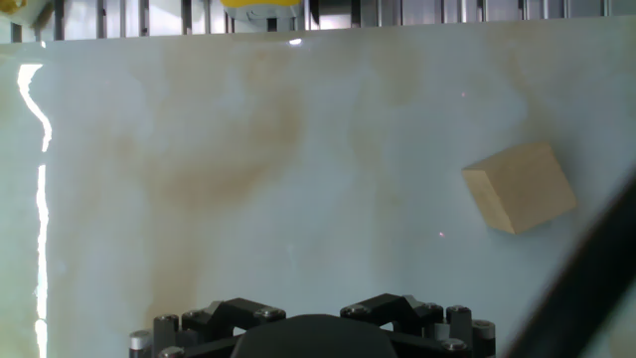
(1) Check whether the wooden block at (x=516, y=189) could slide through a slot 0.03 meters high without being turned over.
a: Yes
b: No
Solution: b: No
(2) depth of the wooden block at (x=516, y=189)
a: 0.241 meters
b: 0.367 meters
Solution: b: 0.367 meters
